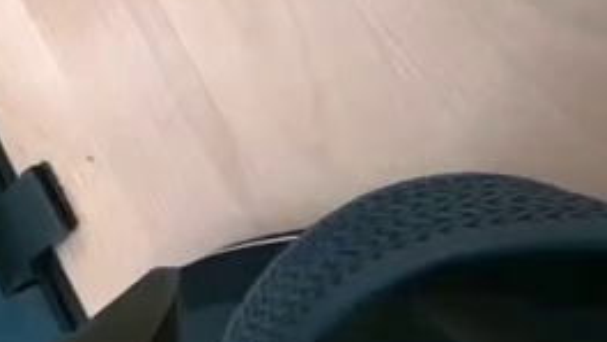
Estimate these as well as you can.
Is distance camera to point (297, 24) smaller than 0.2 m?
yes
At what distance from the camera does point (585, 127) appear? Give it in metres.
~0.143 m
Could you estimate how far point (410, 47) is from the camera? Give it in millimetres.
~159 mm
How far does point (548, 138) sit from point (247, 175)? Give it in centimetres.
~7.6 cm
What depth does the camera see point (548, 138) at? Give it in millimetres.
~147 mm
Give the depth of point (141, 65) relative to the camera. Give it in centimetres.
~20.3 cm
